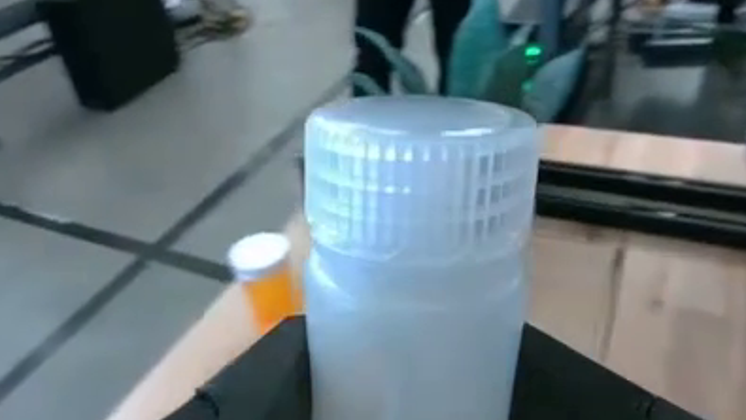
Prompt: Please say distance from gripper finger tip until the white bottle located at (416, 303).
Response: around 28 millimeters

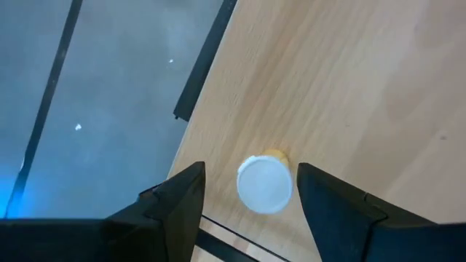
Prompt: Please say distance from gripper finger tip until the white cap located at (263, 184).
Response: around 6 millimeters

